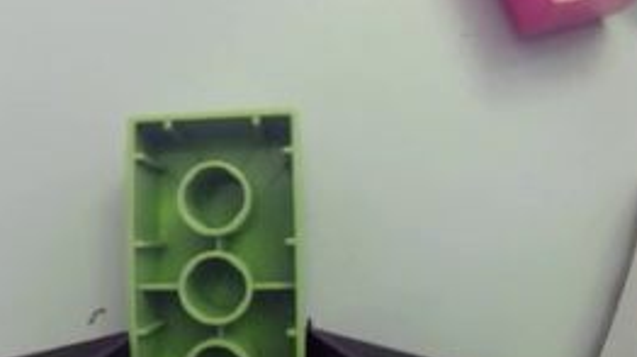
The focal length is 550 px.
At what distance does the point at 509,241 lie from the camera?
11.8 centimetres

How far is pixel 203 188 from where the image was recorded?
98mm

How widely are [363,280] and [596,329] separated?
0.193 ft

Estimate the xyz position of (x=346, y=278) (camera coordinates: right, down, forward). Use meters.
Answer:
(0.006, 0.021, 0.116)

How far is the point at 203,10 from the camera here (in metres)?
0.122

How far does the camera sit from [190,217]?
0.092 m

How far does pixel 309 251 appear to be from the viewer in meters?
0.117

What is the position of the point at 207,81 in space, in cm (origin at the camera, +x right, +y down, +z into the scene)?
(-2.4, -2.2, 12.0)

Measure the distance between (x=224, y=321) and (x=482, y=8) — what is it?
0.299ft

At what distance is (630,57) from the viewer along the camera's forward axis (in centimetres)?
12.4

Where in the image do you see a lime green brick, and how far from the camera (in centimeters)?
[215, 239], 9.7 centimeters

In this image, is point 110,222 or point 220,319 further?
point 110,222

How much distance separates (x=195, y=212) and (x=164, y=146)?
1.4 centimetres

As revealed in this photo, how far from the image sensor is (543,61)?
0.123 metres

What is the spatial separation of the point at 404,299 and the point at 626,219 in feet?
0.193

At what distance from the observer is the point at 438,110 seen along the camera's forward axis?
0.395 ft

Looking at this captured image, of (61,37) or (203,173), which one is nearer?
(203,173)

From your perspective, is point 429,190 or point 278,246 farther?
point 429,190
